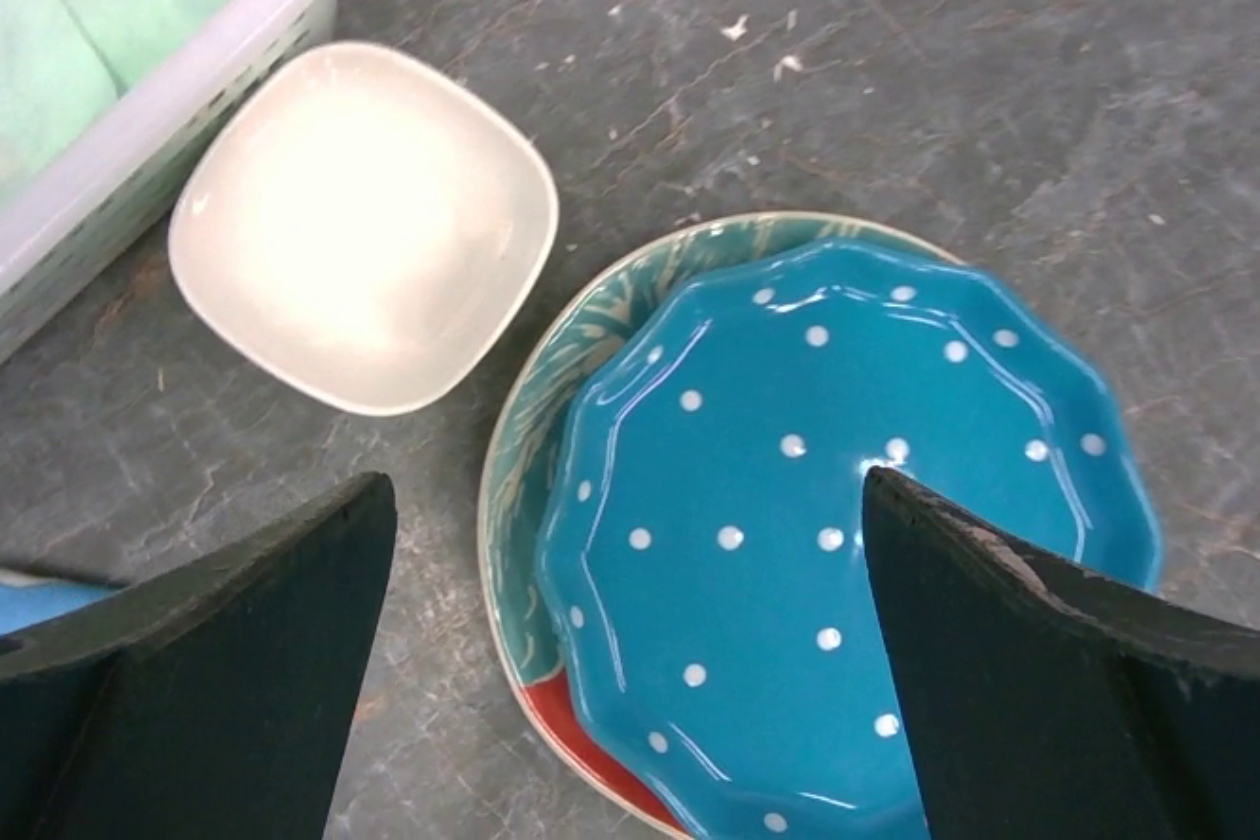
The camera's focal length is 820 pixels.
**If the robot picked up the square white bowl at column 364, row 220, which horizontal direction would it need to carry it to reach the blue white-dotted plate at column 837, row 358?**
right

**Is the width of the square white bowl at column 364, row 220 larger than 200 mm?**
nope

**To place the blue white-dotted plate at column 837, row 358 at the square white bowl at column 364, row 220, would a person move it down or up in the picture?**
up

